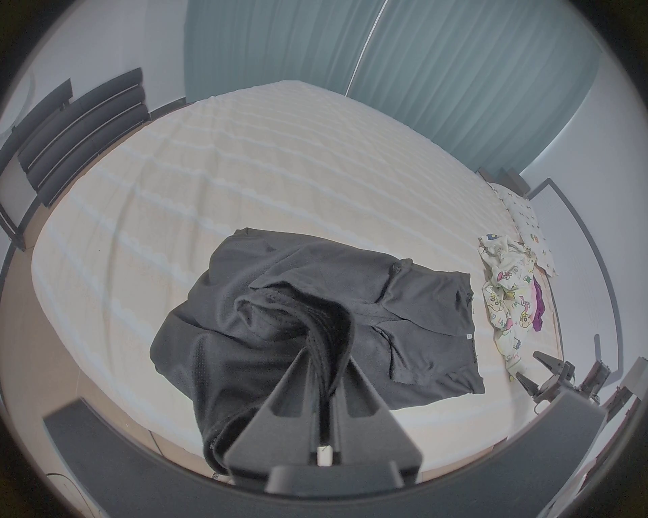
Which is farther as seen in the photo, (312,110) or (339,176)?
(312,110)

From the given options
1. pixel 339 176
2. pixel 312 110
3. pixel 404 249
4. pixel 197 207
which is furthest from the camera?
pixel 312 110

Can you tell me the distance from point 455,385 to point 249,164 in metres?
0.490

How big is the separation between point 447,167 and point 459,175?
90 millimetres

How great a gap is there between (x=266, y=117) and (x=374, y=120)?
1.797 feet

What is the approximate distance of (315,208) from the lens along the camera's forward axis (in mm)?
270

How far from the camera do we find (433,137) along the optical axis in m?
1.097

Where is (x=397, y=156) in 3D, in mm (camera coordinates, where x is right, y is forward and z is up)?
(243, 495, 334)

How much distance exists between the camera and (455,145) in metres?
1.075

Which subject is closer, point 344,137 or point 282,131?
point 282,131

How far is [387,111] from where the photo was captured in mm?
1051

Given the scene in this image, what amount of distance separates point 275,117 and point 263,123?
68 mm

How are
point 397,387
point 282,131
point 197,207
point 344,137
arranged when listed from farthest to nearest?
1. point 344,137
2. point 282,131
3. point 197,207
4. point 397,387

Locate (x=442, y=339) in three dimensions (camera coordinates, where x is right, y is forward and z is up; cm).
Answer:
(17.0, 20.5, -11.5)

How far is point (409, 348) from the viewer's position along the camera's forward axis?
18.6cm

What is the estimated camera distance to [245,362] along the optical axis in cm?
13.6

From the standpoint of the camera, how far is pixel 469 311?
227mm

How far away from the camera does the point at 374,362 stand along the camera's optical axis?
0.560 feet

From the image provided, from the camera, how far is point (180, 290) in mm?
158

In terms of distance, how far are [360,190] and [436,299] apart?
241 mm

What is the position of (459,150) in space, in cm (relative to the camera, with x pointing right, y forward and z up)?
(115.6, 109.1, 92.0)

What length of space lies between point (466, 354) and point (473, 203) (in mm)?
673
